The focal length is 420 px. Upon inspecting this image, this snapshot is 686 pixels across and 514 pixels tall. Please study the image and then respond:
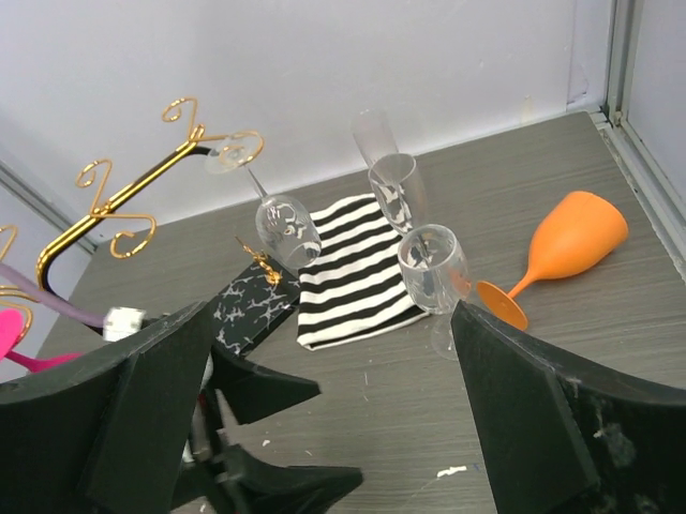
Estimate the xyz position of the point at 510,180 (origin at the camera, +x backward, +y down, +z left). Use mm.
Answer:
(-665, -129, -275)

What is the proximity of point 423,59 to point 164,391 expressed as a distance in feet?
2.317

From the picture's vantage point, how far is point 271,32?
2.195 ft

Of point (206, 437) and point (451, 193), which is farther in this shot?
point (451, 193)

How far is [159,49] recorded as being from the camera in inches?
27.56

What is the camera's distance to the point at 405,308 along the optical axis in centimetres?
56.3

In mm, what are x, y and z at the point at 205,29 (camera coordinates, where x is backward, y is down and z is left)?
(-671, -374, 213)

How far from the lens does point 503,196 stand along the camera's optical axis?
2.131 feet

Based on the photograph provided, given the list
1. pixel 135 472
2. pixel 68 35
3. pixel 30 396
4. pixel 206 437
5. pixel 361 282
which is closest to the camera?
pixel 30 396

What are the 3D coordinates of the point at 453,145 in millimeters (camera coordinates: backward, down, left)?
(-797, -222, -221)

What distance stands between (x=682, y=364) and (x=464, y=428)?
0.227 metres

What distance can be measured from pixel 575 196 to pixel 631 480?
51.3 centimetres

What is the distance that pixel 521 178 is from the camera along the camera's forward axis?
2.157 ft

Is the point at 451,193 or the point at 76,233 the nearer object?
the point at 76,233

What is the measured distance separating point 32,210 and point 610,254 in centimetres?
114.4

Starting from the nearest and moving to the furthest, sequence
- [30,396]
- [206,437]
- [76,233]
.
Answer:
[30,396] → [206,437] → [76,233]

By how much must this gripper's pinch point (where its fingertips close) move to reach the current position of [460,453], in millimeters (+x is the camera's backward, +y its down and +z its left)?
(-298, 187, -134)

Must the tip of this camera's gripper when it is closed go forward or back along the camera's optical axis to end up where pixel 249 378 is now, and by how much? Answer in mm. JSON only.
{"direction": "forward", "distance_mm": 194}

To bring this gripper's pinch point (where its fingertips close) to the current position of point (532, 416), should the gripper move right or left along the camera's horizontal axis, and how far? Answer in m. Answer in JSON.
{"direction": "right", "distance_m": 0.044}

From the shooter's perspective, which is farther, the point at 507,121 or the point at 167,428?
the point at 507,121

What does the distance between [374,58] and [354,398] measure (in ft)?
1.752

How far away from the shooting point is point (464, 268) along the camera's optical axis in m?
0.413

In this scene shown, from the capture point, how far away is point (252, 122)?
0.794m

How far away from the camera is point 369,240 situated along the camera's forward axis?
0.685 metres

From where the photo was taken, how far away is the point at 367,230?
0.702 m

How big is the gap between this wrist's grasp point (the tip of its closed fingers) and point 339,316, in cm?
46.6

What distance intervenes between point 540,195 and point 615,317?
0.221m
